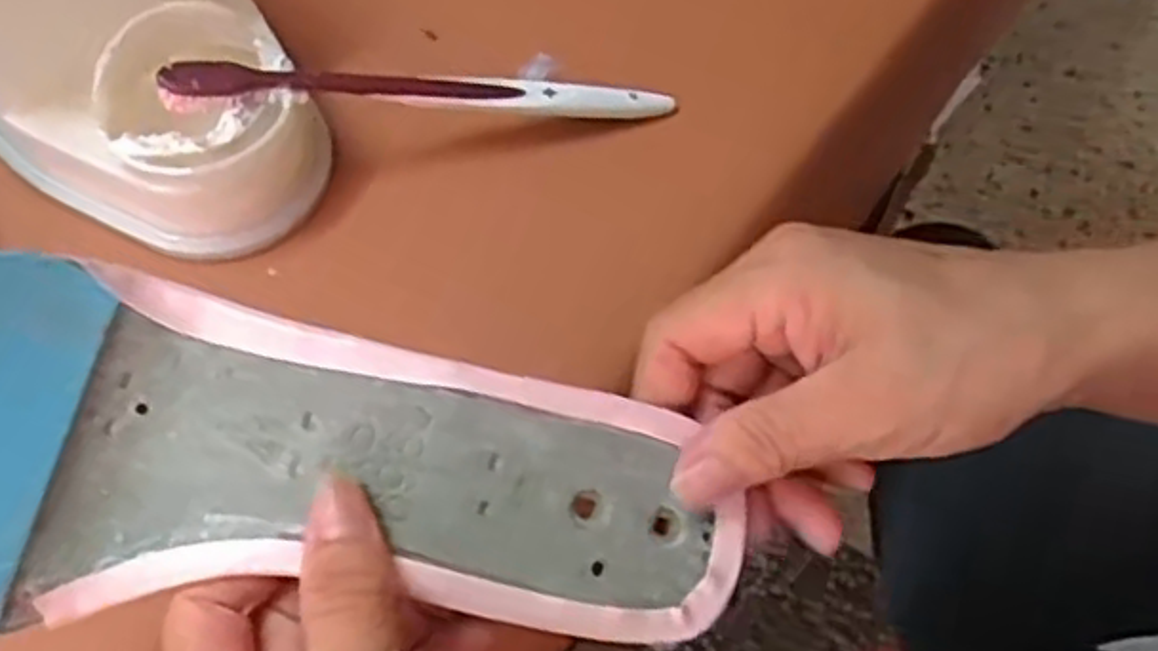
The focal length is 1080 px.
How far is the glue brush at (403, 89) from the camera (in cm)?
39.5
